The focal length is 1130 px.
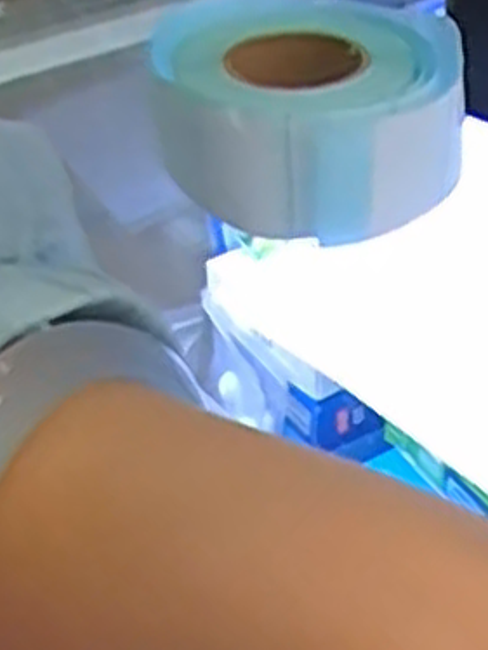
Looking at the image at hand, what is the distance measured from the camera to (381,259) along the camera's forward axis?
23.94 inches

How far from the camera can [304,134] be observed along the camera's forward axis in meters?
0.332

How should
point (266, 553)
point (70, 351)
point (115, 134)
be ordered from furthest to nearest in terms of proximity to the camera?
point (115, 134) → point (70, 351) → point (266, 553)

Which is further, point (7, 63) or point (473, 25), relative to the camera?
point (7, 63)

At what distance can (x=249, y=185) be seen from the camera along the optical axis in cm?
34.1

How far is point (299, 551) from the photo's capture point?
12.9 cm

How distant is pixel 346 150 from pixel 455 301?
0.301 m

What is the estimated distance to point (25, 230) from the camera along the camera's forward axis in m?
0.197

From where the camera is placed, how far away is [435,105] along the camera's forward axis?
33.9 centimetres

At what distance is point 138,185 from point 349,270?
0.398 feet

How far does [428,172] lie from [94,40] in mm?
220

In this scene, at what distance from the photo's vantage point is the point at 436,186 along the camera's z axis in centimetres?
35.1

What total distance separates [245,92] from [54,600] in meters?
0.211

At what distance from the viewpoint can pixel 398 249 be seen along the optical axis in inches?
23.82

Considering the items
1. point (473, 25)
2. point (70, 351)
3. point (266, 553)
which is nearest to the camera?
point (266, 553)

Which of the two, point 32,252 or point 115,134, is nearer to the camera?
point 32,252

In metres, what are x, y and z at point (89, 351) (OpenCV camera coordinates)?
(-0.023, 0.004, 0.178)

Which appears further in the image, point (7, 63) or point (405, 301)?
point (405, 301)

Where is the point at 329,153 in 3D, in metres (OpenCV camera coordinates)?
(0.025, -0.048, 0.332)

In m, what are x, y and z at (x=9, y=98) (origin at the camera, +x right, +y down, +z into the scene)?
(-0.094, -0.091, 0.493)

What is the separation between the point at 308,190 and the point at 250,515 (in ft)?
0.702

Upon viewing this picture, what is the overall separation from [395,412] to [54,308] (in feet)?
1.574

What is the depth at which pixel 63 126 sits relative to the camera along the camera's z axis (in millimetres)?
559
